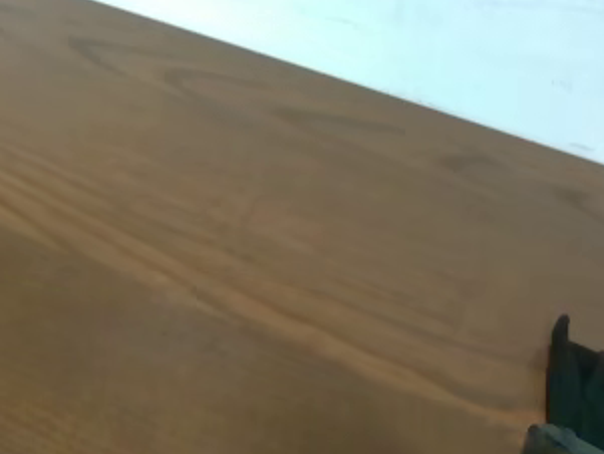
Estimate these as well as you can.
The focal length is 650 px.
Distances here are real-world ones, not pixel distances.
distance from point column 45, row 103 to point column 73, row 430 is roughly 11.2 inches
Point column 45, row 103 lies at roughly 18.1 inches from the camera.
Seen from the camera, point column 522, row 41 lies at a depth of 22.5 inches.
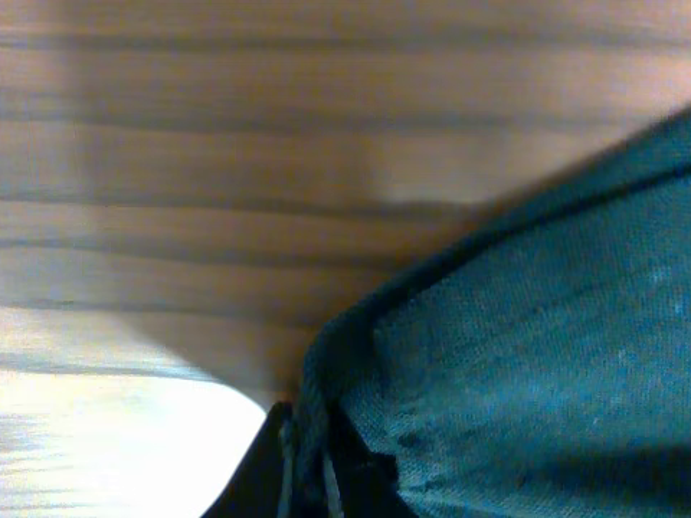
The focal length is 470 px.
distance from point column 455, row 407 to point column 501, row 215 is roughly 1.5 inches
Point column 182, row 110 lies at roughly 2.8 inches from the camera.
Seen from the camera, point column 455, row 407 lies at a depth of 3.6 inches.
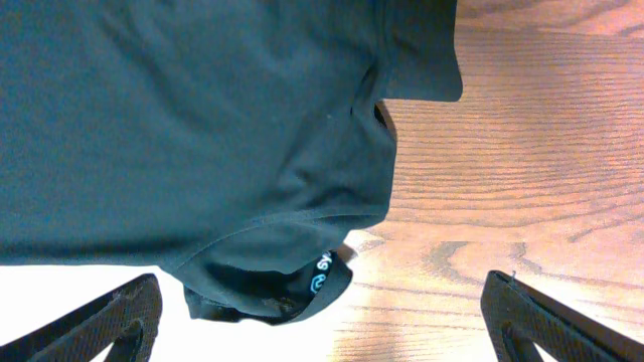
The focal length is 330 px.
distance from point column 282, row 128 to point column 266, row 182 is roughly 1.8 inches
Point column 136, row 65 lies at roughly 9.5 inches from the camera.
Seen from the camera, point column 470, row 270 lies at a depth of 11.9 inches.
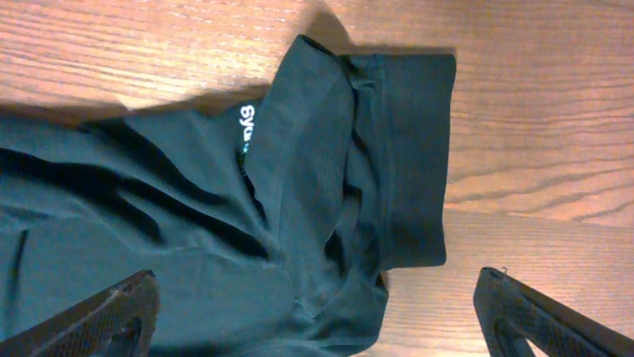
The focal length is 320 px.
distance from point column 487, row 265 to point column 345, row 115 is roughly 8.5 inches
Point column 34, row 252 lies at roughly 12.3 inches from the camera.
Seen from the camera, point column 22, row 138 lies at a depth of 10.8 inches.
